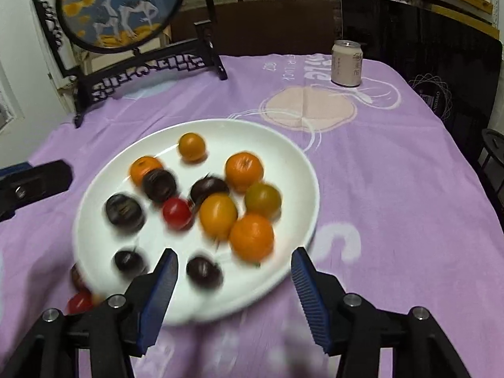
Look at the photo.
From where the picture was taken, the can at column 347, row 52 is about 15.0in away.
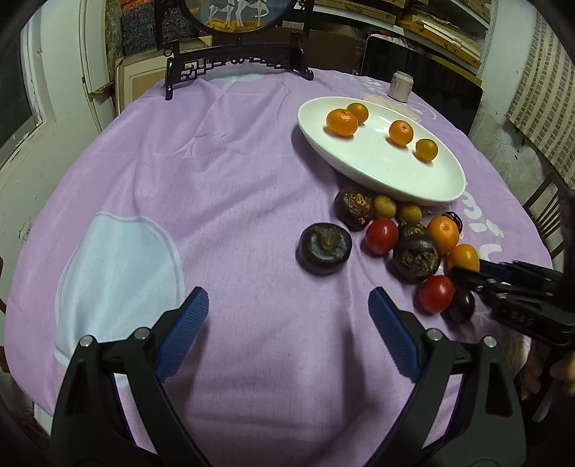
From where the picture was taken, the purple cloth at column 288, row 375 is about 4.5in away.
